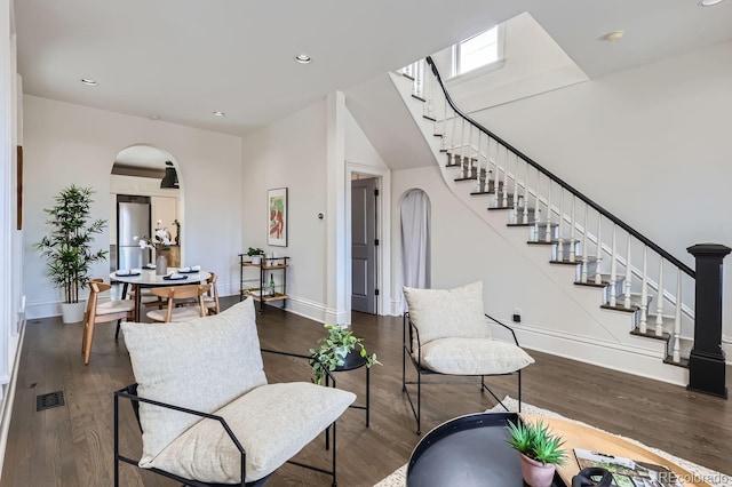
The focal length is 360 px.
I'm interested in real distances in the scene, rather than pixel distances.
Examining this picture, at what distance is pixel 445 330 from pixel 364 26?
2.63 m

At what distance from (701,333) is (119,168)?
10660 millimetres

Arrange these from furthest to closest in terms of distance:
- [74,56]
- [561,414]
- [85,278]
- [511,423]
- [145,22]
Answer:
[85,278]
[74,56]
[145,22]
[561,414]
[511,423]

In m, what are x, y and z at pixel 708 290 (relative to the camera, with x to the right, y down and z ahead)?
(2.63, 0.36, 2.77)

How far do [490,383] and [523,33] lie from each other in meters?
4.47

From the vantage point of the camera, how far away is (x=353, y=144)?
493 cm

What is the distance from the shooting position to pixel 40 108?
16.1 ft

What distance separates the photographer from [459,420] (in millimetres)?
1642

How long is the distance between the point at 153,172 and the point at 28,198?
455 centimetres

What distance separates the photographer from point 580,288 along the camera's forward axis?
3.53 meters

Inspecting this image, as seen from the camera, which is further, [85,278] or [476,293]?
[85,278]

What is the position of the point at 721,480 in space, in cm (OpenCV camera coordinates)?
(178, 119, 181)

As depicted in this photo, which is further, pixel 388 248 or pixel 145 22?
pixel 388 248

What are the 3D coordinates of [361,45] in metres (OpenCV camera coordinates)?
(-0.04, -1.91, 3.47)

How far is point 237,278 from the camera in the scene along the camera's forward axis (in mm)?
6859

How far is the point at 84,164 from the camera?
524cm

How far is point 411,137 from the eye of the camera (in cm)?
465

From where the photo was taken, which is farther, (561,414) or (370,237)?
(370,237)

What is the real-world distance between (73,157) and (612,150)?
22.9 ft

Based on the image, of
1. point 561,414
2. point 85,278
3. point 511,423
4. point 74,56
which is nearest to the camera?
point 511,423

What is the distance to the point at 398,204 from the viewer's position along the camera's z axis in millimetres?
5371

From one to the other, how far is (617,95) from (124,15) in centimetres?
478

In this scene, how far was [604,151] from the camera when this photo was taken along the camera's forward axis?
3.98 m
